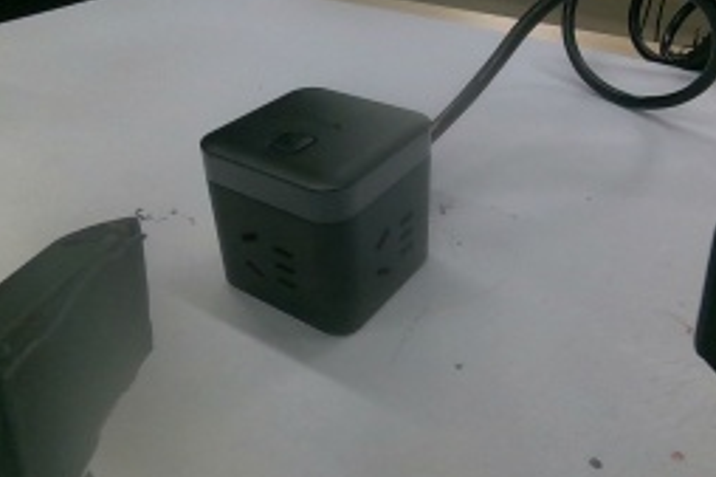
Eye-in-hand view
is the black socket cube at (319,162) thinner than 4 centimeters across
Nope.
